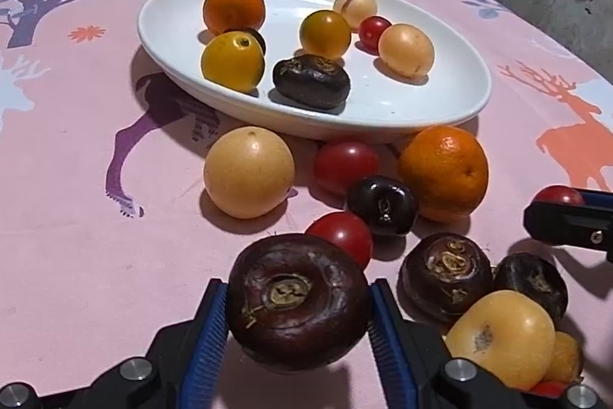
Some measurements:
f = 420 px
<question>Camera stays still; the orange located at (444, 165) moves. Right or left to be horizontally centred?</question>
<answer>left</answer>
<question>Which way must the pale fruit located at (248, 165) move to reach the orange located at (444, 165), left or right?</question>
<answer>right</answer>
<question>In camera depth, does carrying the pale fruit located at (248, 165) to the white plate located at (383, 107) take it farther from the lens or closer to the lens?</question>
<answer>farther</answer>
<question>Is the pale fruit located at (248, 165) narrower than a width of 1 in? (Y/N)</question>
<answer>N</answer>
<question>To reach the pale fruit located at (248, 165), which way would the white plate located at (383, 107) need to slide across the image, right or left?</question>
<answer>left</answer>
